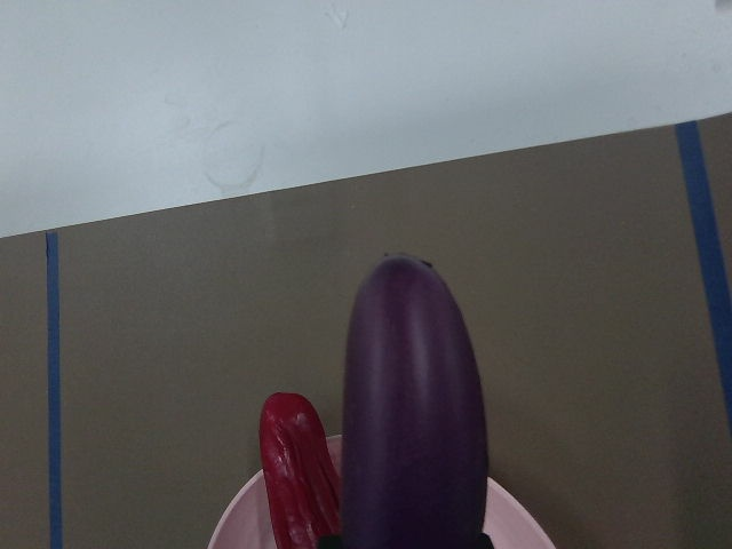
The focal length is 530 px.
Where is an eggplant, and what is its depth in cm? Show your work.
Location: (415, 437)
Endpoints: (343, 402), (482, 402)
Size in the image = 482 - 343 = 139 px
Actual size ≈ 3.2 cm
Depth = focal length × actual size / size in the image = 530 × 3.2 / 139 = 12.2 cm
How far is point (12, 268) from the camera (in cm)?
39.1
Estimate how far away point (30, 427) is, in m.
0.372
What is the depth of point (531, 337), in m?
0.280
